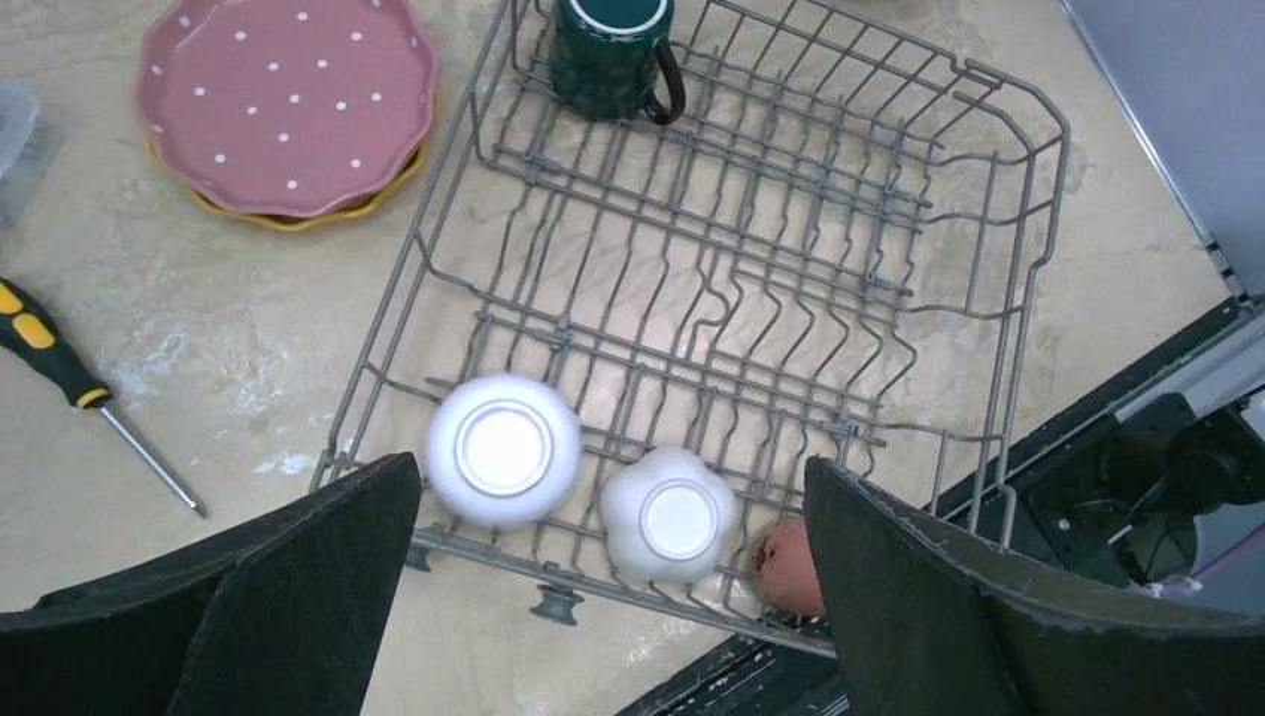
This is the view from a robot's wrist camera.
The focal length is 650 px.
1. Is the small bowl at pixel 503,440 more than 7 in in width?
no
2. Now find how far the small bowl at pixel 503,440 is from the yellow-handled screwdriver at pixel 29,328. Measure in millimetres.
about 298 mm
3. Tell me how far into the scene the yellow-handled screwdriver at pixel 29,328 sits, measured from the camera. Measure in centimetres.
about 39.1 cm
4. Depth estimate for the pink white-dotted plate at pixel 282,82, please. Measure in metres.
about 0.447 m
